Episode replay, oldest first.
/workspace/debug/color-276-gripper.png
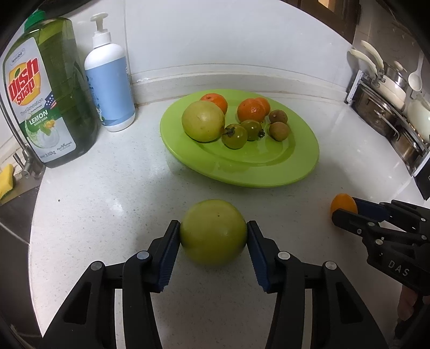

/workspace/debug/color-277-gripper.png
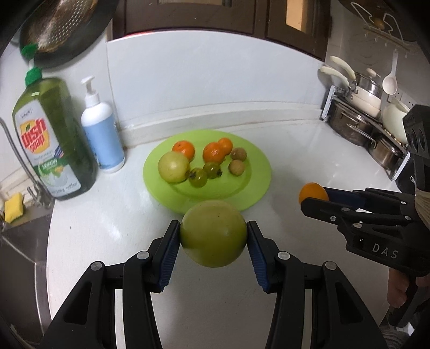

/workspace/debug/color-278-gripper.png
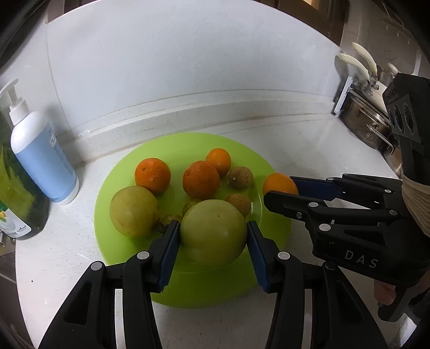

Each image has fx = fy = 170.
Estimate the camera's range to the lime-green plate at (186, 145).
9.0 inches.
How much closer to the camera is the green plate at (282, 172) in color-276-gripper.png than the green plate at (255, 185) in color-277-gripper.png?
3.6 inches.
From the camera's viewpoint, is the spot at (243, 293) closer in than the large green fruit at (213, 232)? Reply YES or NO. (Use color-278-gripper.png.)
NO.
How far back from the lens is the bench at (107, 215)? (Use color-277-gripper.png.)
8.6 inches.
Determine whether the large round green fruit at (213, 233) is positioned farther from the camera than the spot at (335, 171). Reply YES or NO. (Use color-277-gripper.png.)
NO.
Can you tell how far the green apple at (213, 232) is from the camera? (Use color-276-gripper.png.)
3.6 inches.
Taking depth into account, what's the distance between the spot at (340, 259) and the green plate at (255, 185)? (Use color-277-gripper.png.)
7.4 inches.
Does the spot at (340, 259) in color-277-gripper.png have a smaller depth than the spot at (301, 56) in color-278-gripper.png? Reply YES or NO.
YES.
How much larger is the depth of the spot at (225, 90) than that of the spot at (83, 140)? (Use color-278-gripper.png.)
2.9 inches.
